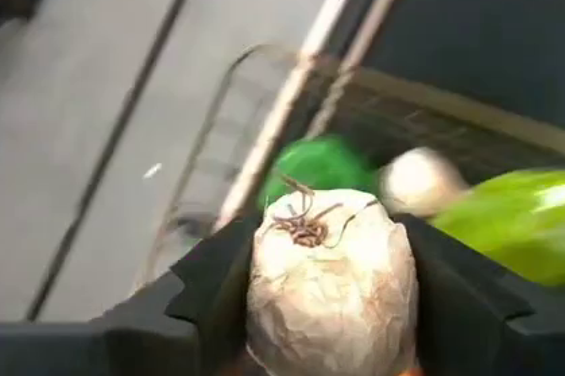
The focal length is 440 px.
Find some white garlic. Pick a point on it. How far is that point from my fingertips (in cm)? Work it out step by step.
Where the fingertips would meet: pixel (329, 238), depth ≈ 11.0 cm
White garlic: pixel (329, 279), depth ≈ 8.4 cm
Ahead = object depth - fingertip depth = 8.4 - 11.0 = -2.6 cm
Right of the fingertips ≈ -0.2 cm
Down from the fingertips ≈ 0.4 cm
Distance = √(ahead² + right² + down²) = √((-2.6)² + (-0.2)² + 0.4²) = 2.6 cm
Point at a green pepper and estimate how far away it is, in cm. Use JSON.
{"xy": [318, 165], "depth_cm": 27.7}
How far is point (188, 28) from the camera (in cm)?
170.8
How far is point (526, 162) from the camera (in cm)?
28.4
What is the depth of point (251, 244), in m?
0.09
